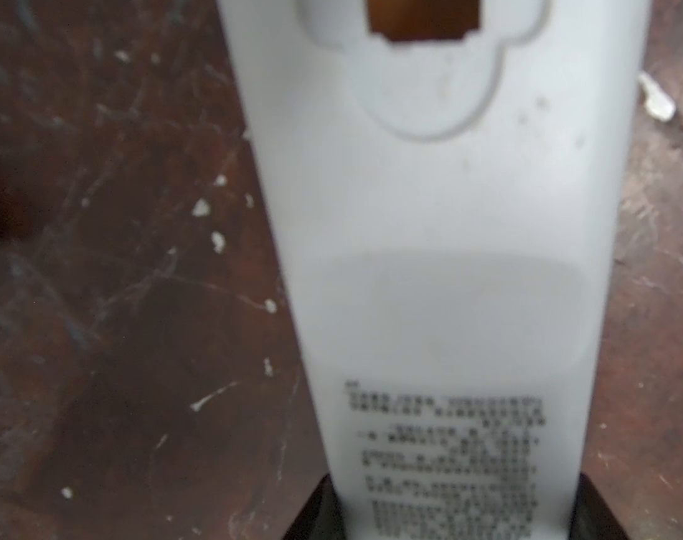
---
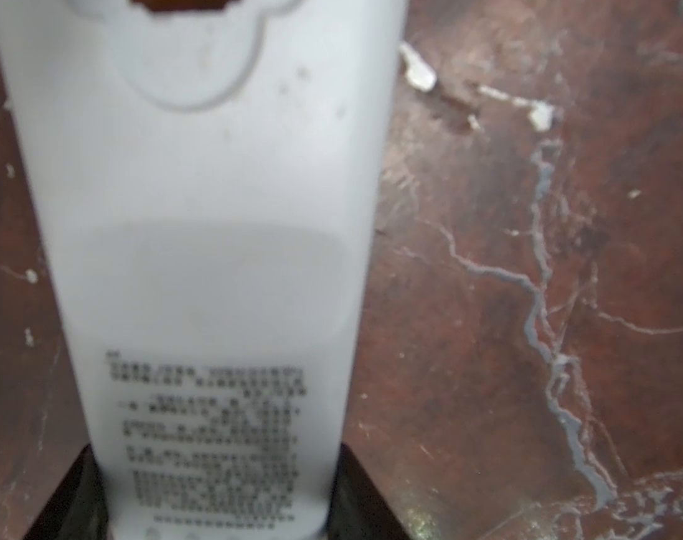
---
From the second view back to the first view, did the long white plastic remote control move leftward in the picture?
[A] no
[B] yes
A

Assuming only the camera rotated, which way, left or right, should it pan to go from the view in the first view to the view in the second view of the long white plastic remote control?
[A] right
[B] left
A

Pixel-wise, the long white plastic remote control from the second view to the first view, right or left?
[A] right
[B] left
A

